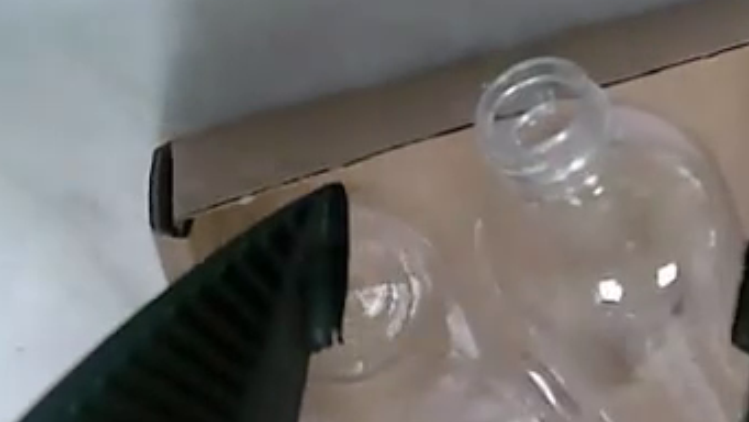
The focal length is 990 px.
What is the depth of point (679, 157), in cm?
23.7
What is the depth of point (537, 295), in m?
0.235
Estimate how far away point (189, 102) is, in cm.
20.7
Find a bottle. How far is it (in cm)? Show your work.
Position in the image: (607, 234)
Opposite edges: (528, 335), (735, 215)
Size in the image = √((735 - 528)² + (335 - 215)²) = 239 px
Physical size ≈ 5.9 cm
Depth = focal length · physical size / size in the image = 990 · 5.9 / 239 = 24.4 cm
